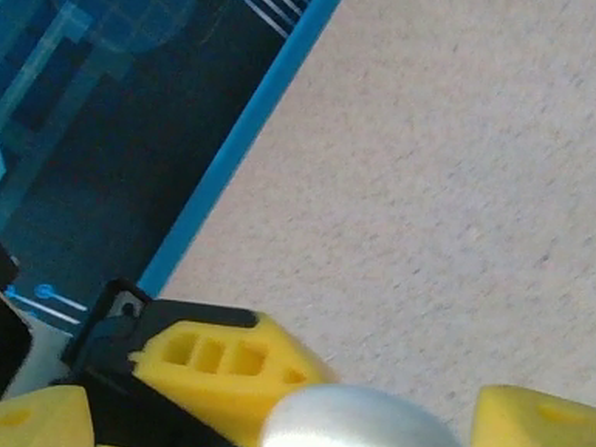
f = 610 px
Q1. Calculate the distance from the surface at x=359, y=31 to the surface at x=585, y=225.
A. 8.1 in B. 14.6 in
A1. B. 14.6 in

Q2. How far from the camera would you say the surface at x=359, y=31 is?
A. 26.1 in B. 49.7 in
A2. A. 26.1 in

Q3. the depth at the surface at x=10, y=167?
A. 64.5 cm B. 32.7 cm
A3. A. 64.5 cm

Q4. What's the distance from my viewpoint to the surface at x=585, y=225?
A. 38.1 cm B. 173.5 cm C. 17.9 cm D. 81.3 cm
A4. A. 38.1 cm

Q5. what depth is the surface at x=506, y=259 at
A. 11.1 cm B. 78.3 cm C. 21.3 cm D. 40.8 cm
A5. D. 40.8 cm

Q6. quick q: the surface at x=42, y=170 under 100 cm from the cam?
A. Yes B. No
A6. A. Yes

